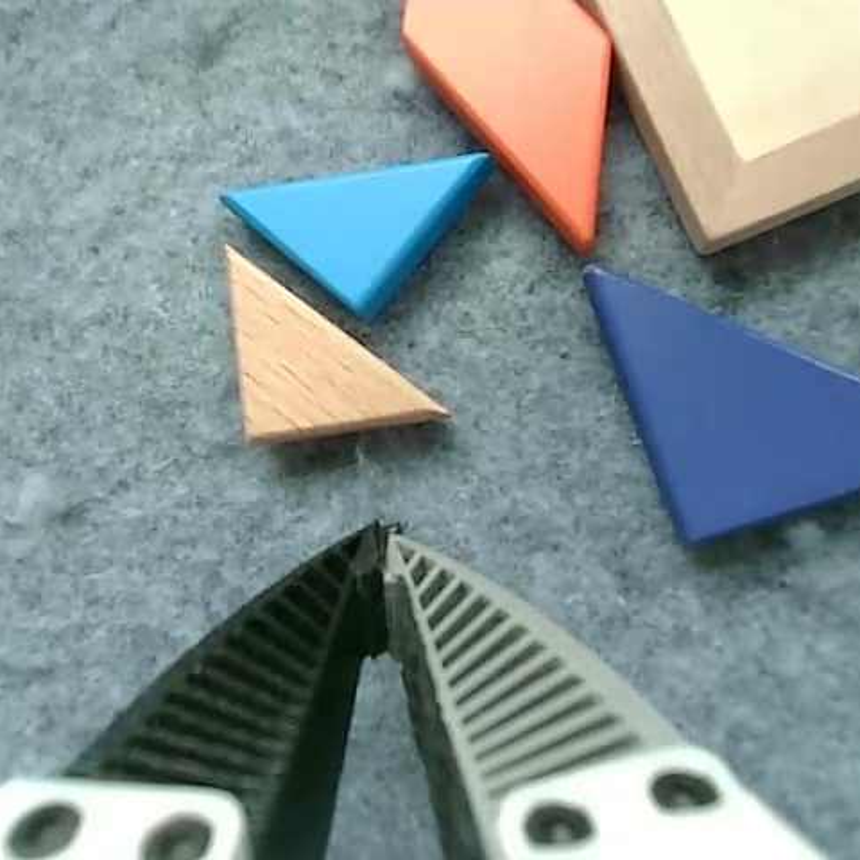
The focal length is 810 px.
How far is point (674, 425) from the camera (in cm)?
12.4
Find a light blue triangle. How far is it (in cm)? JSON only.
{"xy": [361, 224], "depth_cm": 13.5}
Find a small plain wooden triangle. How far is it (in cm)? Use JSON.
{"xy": [301, 357], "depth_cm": 13.4}
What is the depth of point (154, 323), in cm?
14.9
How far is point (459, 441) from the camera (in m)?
0.139
